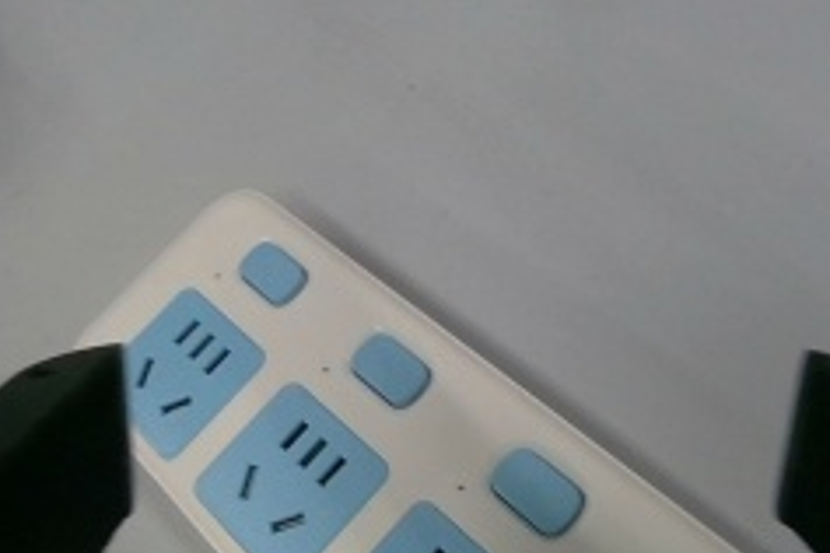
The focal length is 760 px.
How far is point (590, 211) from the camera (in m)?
0.208
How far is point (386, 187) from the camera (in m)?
0.230
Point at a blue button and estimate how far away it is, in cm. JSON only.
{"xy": [534, 488], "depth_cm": 15.2}
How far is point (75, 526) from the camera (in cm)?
7.8
